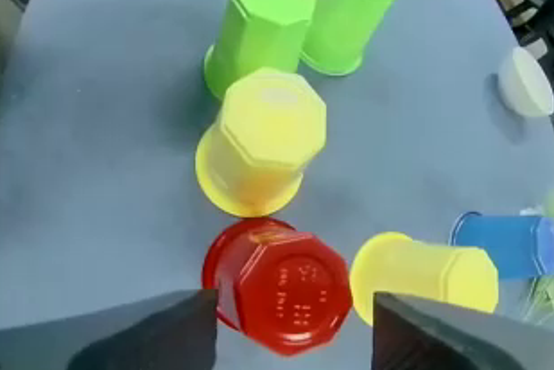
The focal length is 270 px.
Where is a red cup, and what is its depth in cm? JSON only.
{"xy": [284, 284], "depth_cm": 10.7}
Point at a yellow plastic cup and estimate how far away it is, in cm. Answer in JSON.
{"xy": [251, 160], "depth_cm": 10.8}
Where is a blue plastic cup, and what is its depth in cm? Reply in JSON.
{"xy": [526, 248], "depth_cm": 16.3}
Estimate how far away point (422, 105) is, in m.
0.26
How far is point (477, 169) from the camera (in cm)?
26.2
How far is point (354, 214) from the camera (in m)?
0.20
